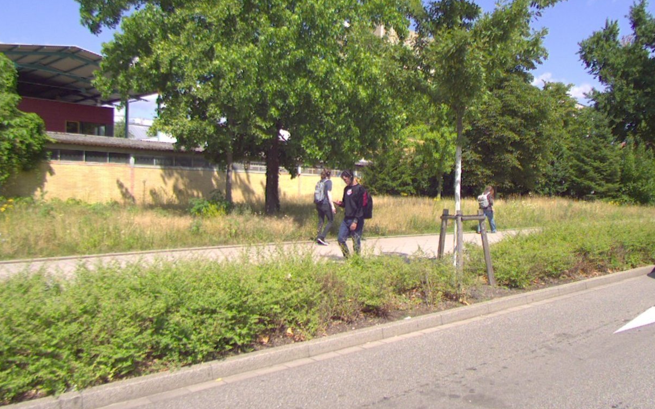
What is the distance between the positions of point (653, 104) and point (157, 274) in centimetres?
4736

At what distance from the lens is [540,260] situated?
28.6 feet

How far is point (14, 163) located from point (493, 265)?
19.4 metres

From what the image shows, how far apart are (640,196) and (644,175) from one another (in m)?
1.60

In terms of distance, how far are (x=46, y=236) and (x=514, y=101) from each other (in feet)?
78.4

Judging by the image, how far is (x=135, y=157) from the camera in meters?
24.7

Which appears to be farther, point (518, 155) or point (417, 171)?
point (417, 171)

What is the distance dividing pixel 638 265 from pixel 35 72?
1843 inches

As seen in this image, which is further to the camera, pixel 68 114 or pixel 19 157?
pixel 68 114

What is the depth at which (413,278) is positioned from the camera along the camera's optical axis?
738cm

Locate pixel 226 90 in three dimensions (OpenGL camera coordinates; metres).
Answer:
(-2.51, 2.74, -13.34)

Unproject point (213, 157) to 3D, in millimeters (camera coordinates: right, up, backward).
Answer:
(-4219, 1656, -19845)

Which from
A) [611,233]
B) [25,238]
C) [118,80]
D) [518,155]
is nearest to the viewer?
[25,238]

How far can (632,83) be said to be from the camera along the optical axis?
41805mm

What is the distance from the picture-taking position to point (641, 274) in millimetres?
10472

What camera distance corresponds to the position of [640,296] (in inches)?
320

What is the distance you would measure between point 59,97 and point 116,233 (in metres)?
43.0

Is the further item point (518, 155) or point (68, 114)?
point (68, 114)

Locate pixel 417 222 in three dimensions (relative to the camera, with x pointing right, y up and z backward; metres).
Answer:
(2.99, -0.57, -17.80)

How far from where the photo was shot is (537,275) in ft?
28.7

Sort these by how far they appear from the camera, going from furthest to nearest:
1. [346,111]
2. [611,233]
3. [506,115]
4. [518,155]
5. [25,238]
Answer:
[518,155], [506,115], [346,111], [611,233], [25,238]

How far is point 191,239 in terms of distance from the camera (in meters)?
12.0

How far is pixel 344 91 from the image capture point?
1313 centimetres
